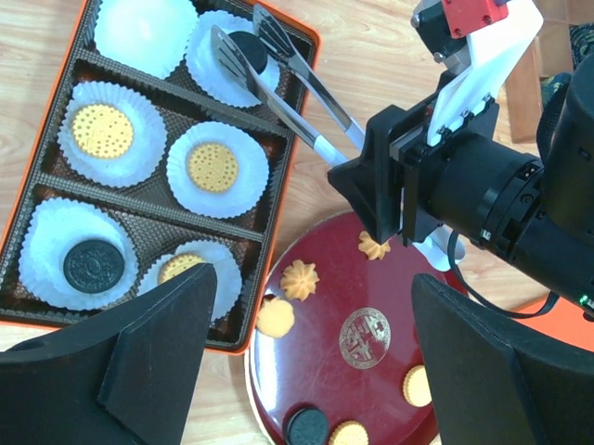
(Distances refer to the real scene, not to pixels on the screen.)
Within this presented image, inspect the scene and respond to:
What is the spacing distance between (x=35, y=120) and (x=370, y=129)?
11.48 inches

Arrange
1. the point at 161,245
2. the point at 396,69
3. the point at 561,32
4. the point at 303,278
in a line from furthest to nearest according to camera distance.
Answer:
the point at 561,32
the point at 396,69
the point at 303,278
the point at 161,245

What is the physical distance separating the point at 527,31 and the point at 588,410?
178 millimetres

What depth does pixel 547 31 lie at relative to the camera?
0.579 m

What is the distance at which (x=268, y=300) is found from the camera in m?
0.403

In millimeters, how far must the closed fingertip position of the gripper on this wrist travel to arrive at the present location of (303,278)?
280

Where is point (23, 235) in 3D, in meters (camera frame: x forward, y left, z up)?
(0.311, 0.208, -0.010)

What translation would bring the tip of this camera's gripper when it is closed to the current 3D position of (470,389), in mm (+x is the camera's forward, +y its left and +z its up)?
(-58, -35, -19)

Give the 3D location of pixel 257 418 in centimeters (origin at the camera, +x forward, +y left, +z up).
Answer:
(38.3, 3.8, -18.9)

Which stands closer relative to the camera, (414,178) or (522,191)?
(522,191)

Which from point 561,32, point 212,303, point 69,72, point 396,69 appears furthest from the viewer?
point 561,32

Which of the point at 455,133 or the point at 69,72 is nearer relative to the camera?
the point at 455,133

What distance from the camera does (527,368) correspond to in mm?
67

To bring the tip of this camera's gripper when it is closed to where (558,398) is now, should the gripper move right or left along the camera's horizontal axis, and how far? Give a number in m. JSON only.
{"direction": "right", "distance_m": 0.034}

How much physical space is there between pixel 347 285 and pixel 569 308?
1.382 feet

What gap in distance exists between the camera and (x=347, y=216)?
1.486 ft

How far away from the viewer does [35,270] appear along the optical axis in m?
0.324

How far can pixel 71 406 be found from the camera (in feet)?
0.213

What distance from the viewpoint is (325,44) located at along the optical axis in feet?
1.525

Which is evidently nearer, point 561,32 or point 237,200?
point 237,200

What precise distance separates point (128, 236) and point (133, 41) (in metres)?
0.177

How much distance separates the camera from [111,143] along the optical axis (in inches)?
13.95

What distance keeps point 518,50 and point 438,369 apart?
6.21 inches

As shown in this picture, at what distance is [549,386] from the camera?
60 mm

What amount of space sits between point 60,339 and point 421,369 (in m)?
0.474

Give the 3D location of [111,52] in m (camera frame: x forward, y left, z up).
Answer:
(0.359, 0.163, 0.150)

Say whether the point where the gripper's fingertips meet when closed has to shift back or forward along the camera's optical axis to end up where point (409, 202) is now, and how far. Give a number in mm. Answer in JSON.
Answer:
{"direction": "forward", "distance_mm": 88}
